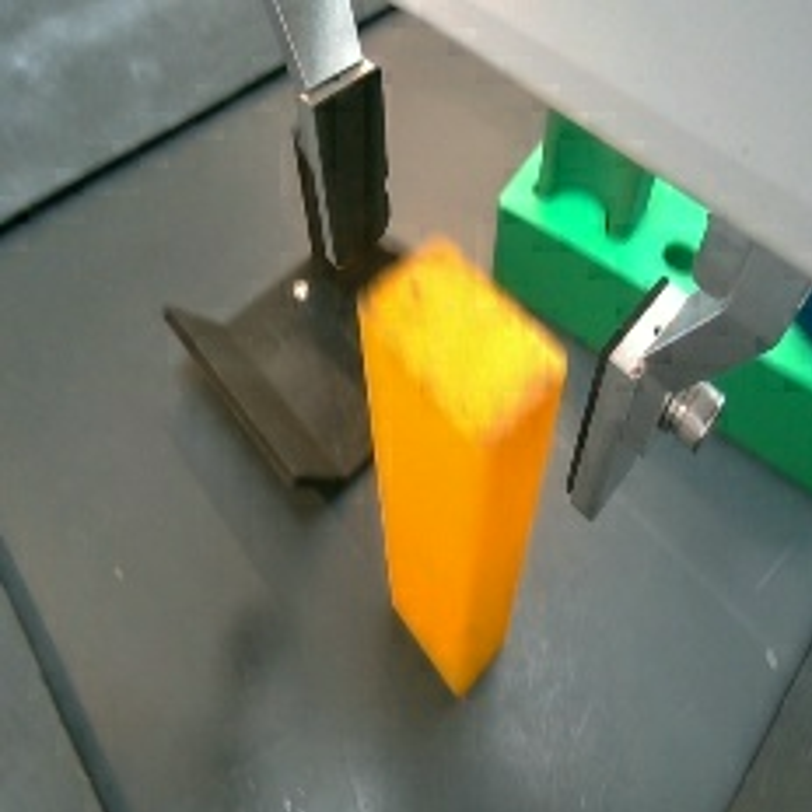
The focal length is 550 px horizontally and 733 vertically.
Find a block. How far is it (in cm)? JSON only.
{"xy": [463, 386], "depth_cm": 13.4}
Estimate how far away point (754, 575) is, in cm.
27.5
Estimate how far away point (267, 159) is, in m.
0.421
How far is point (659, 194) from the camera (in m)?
0.328
